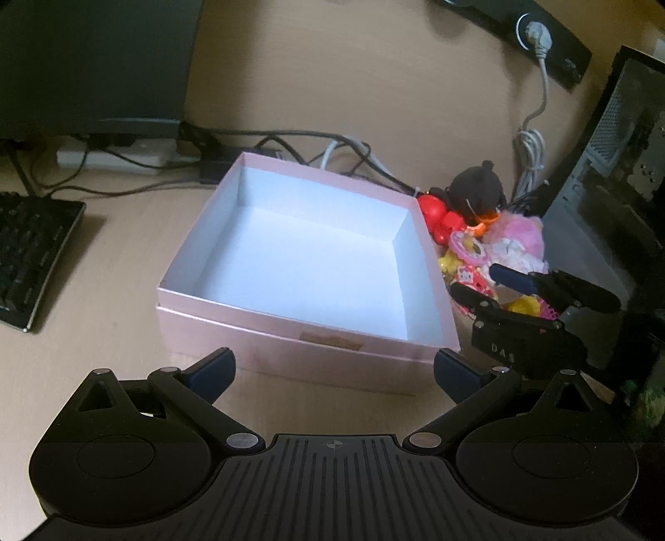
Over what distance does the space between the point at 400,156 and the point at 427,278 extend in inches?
9.49

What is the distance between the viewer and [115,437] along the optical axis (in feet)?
0.167

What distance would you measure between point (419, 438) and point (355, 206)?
11.71 inches

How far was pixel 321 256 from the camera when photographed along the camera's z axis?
0.317 metres

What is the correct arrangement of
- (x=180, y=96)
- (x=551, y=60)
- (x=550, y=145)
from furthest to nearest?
(x=550, y=145), (x=551, y=60), (x=180, y=96)

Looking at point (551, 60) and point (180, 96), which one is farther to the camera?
point (551, 60)

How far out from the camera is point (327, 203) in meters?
0.333

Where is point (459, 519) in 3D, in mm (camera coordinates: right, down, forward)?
(21, 41, 37)

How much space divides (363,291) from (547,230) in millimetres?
330

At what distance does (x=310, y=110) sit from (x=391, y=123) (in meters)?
0.113

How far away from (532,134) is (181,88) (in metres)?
0.470

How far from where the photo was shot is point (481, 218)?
40.6cm

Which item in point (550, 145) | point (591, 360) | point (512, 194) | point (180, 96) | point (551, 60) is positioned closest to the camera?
point (591, 360)

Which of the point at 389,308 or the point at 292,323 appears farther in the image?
the point at 389,308

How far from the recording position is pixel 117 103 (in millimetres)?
211

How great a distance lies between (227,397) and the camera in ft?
0.634

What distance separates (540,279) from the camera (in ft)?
0.776

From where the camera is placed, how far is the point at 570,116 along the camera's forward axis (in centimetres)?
36.2

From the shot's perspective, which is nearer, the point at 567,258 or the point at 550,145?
the point at 567,258

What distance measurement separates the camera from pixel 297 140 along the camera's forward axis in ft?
1.275

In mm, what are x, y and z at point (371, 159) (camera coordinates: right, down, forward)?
(51, -158, 404)

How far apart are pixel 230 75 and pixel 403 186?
281mm

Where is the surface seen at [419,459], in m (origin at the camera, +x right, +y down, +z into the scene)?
(0.018, 0.038, 0.055)
